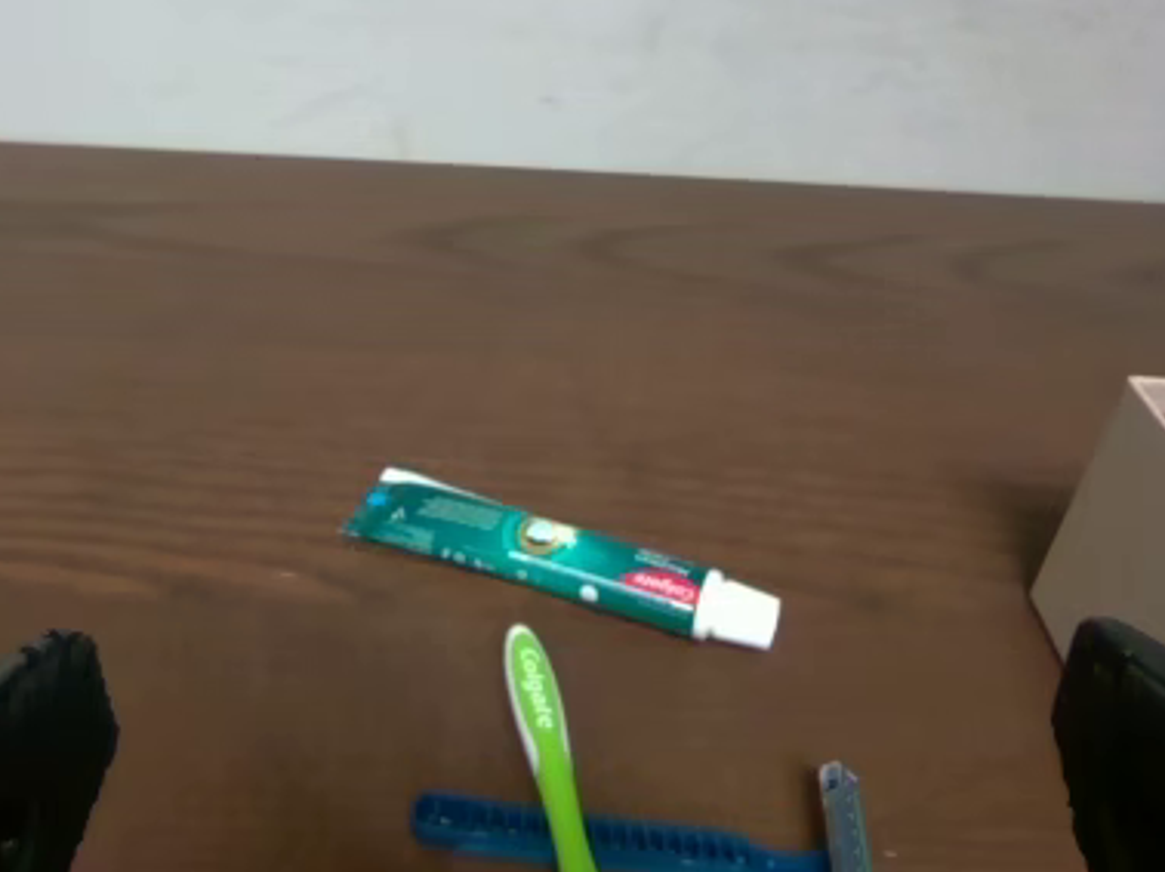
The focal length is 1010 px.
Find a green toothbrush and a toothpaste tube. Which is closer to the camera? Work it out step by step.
Green toothbrush: pixel (528, 664), depth ≈ 28.0 cm
Toothpaste tube: pixel (423, 519), depth ≈ 33.4 cm
Depths: 28.0 < 33.4
Answer: green toothbrush
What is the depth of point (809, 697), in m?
0.297
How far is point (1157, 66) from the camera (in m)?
0.595
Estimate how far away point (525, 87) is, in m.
0.590
